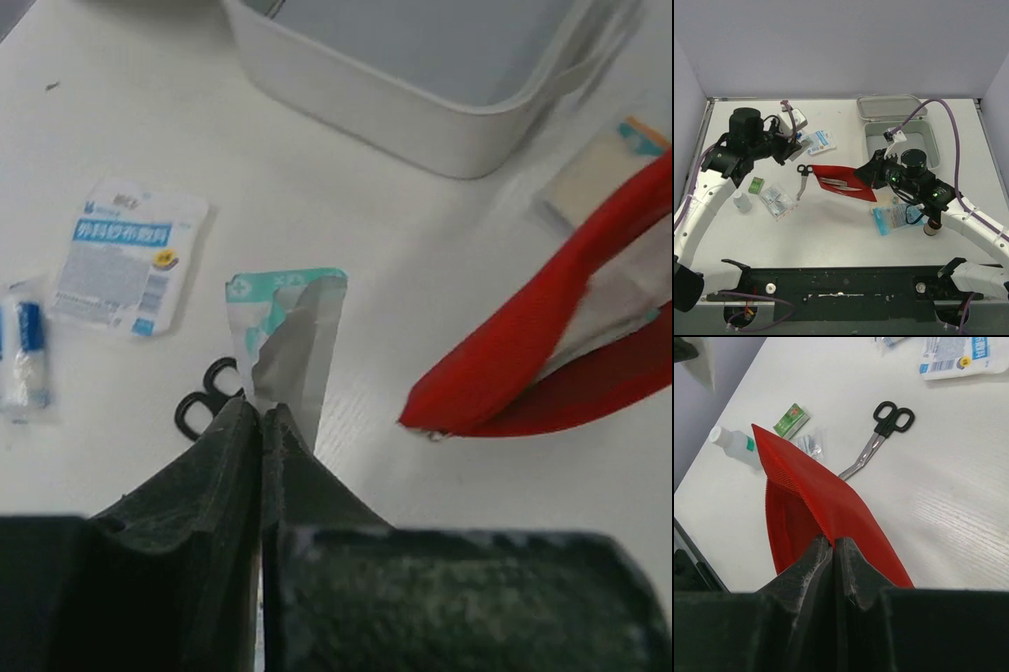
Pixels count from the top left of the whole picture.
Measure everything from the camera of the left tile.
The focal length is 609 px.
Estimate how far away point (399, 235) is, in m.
0.425
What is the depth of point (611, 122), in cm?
41.8
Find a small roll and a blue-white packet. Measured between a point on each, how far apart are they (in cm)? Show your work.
Small roll: pixel (20, 350), depth: about 41.9 cm
Blue-white packet: pixel (129, 261), depth: about 43.2 cm
Gap in the image plane: about 9.7 cm
Depth gap = 43.2 - 41.9 = 1.3 cm
Distance = sqrt(gap in the image plane^2 + depth gap^2) = sqrt(9.7^2 + 1.3^2) = 9.8 cm
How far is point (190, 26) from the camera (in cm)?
48.9
